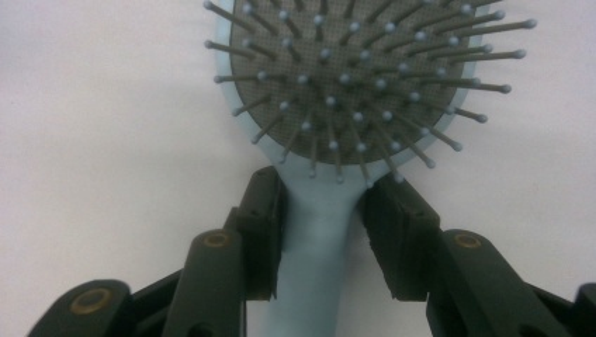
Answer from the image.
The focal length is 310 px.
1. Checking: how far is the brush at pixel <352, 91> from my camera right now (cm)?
I'd estimate 7.2 centimetres.
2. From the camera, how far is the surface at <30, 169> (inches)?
Close to 4.3 inches.
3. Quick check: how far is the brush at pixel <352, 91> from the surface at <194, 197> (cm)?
That's roughly 7.0 centimetres.
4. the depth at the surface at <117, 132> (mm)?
It's 106 millimetres away.
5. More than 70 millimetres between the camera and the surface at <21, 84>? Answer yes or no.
yes
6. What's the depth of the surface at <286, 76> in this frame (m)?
Approximately 0.073 metres.
